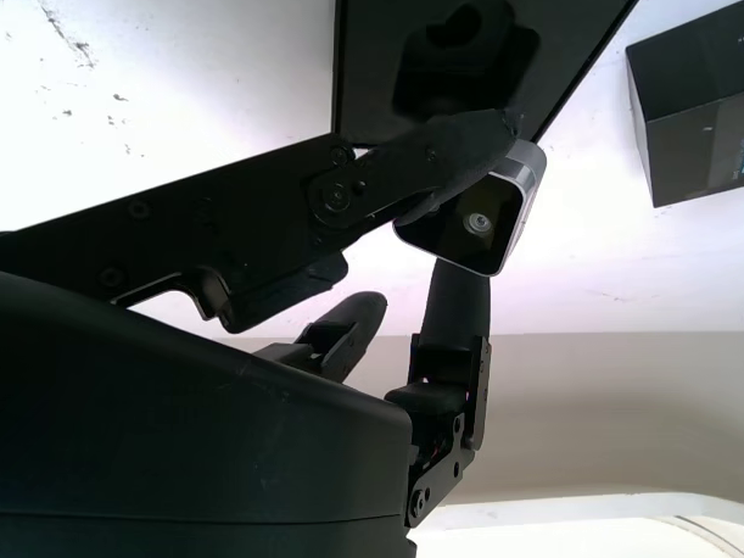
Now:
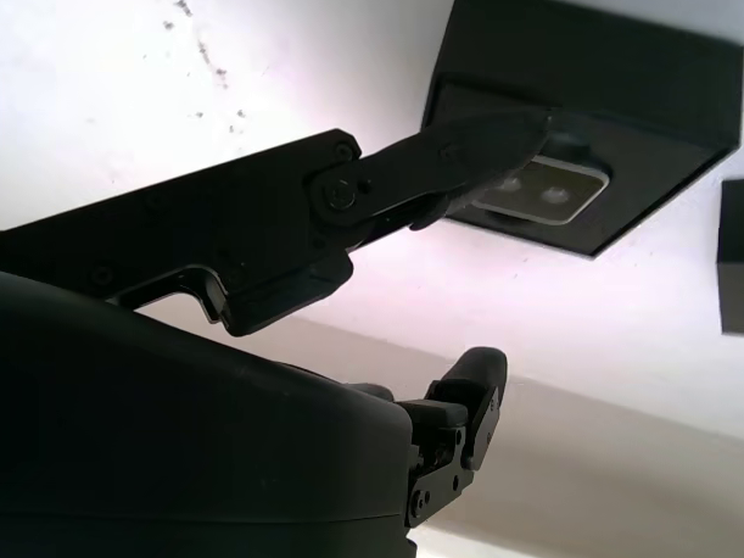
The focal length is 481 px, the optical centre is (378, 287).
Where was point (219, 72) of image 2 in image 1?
[80, 46]
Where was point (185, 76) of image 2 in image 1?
[38, 61]
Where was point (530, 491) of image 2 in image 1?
[505, 443]
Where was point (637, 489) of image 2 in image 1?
[596, 408]
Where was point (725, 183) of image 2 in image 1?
[628, 49]
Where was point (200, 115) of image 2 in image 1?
[68, 112]
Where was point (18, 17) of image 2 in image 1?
out of view
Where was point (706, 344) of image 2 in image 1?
[631, 238]
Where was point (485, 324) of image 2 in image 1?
[426, 285]
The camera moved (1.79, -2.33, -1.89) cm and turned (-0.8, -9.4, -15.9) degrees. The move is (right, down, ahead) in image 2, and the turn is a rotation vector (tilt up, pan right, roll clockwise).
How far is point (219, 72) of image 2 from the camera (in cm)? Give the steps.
Match in image 1: (80, 46)
Lens distortion: small
With the camera's turn undone = (80, 46) rotated by (0.8, 9.4, 15.9) degrees = (248, -3)
Shift in y = -3 - 72 = -75 px
Pixels from centre = -3 - 287 = -290 px
Depth = (focal length × move down - pixels from centre × move ahead) / shift = (481 × (-2.33) - (-290) × (-1.89)) / (-75) = (-1120.73 - 548.1) / (-75) = -1668.83 / (-75) = 22.3 cm
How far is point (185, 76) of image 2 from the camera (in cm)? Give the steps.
Match in image 1: (38, 61)
Lens distortion: small
With the camera's turn undone = (38, 61) rotated by (0.8, 9.4, 15.9) degrees = (209, 4)
Shift in y = 4 - 76 = -72 px
Pixels from centre = 4 - 287 = -283 px
Depth = (focal length × move down - pixels from centre × move ahead) / shift = (481 × (-2.33) - (-283) × (-1.89)) / (-72) = (-1120.73 - 534.87) / (-72) = -1655.6 / (-72) = 23.0 cm
